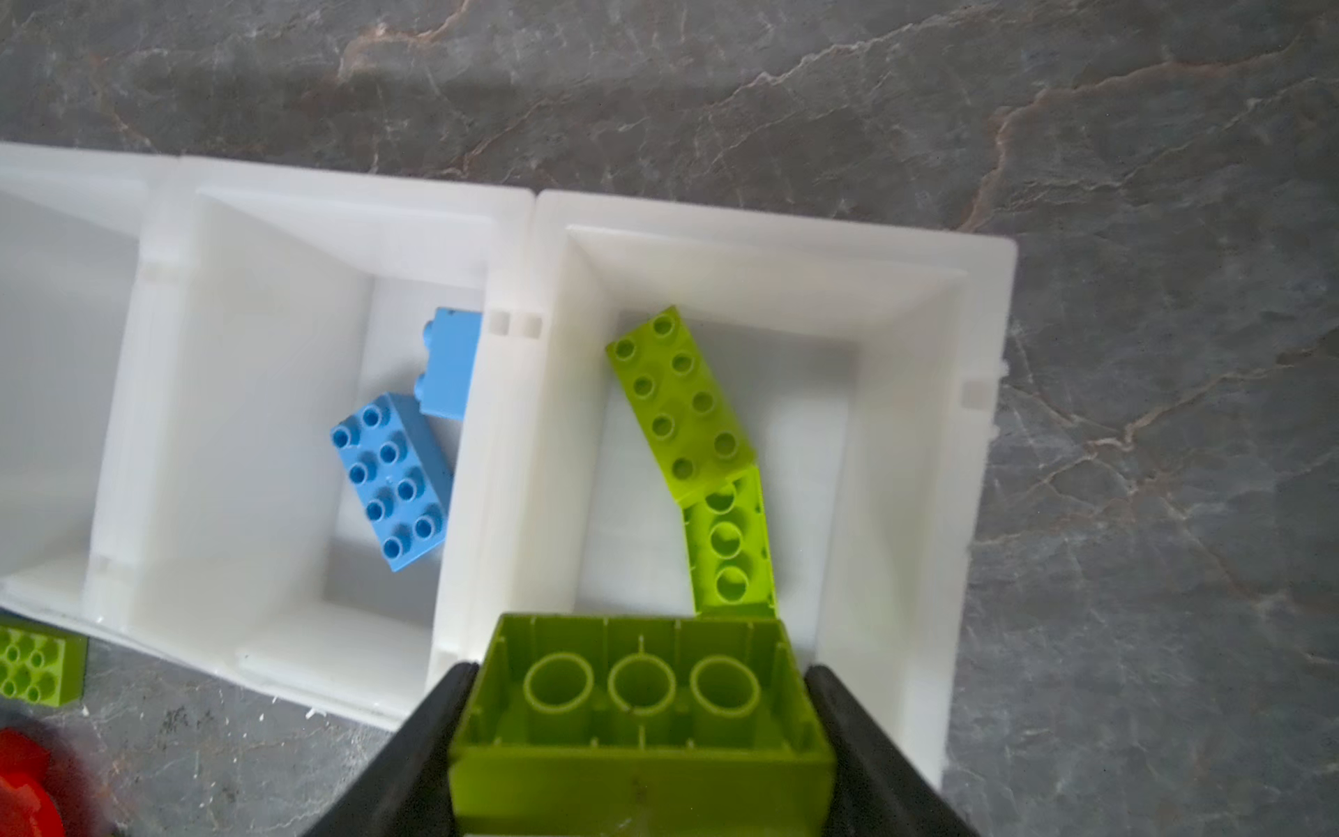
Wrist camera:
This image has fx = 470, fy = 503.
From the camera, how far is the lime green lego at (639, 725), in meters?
approx. 0.074 meters
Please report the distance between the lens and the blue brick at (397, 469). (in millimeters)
approx. 192 millimeters
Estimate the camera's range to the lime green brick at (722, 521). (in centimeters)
approx. 17.8 centimeters
